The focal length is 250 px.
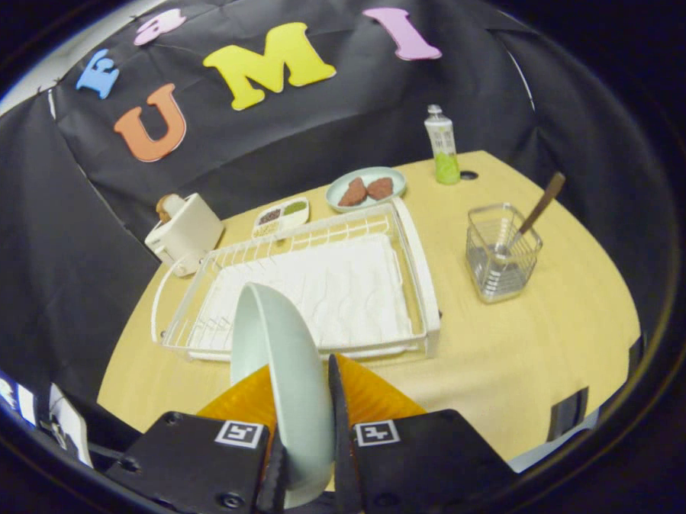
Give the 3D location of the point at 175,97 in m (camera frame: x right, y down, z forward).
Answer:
(-0.527, -0.624, 0.486)

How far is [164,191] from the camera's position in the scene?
72.6cm

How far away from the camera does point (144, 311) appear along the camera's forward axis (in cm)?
55.4

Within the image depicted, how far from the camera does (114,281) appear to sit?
2.365 feet

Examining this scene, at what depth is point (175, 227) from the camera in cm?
48.0

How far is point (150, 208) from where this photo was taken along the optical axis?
2.473 ft

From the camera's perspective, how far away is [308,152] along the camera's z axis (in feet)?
2.38

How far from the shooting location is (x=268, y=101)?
1.926ft

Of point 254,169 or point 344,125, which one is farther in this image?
point 254,169

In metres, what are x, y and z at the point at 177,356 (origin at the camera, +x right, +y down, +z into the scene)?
(-0.324, 0.232, 0.370)

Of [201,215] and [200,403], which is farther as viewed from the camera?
[201,215]

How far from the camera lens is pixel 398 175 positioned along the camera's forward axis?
1.999 ft

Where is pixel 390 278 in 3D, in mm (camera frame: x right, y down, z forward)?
(72, 37, 367)

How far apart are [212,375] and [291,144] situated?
0.75 m

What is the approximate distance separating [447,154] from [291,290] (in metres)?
0.46

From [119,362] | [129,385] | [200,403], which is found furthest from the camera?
[119,362]

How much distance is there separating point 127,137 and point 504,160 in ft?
4.75

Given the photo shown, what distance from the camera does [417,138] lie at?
704 mm

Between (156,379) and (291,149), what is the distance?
32.43 inches

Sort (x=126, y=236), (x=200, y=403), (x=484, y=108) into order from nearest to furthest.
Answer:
1. (x=200, y=403)
2. (x=484, y=108)
3. (x=126, y=236)

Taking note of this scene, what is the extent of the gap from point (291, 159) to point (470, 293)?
0.69 m

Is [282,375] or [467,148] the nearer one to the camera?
[282,375]

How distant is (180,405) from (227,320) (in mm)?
214
